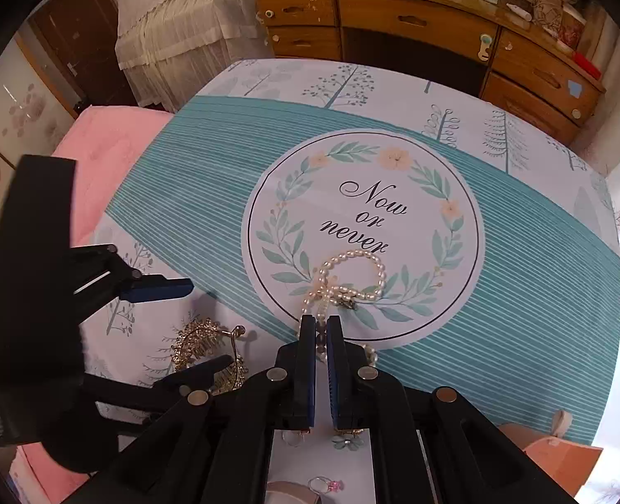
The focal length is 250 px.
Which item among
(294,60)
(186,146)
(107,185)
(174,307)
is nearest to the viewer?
(174,307)

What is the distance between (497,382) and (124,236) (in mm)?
396

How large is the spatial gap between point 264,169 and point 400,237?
14.1 centimetres

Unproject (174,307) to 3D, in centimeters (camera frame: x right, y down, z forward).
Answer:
(-12.0, 4.8, 19.6)

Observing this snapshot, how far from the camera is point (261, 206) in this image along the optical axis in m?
0.218

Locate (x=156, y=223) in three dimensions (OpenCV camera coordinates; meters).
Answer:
(-0.166, -0.032, 0.237)

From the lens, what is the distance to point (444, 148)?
8.37 inches

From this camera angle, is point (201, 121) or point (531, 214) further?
point (201, 121)

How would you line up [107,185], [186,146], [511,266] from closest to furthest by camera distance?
[511,266] → [186,146] → [107,185]

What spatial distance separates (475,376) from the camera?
5.40 inches

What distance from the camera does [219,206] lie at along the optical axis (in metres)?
0.227

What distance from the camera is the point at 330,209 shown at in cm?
20.5

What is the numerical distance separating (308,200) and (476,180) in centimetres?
16.1

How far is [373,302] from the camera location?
172mm

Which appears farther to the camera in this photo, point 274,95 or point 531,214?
point 274,95

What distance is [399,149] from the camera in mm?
219

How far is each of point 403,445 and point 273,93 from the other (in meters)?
0.363

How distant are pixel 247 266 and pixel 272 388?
13.9 centimetres

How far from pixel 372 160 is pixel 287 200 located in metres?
0.087

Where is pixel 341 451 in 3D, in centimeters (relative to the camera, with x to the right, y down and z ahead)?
(2.1, 13.8, 13.4)

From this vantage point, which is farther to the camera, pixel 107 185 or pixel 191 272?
pixel 107 185

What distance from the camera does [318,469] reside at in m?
0.131

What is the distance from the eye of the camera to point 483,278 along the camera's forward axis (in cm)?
16.2
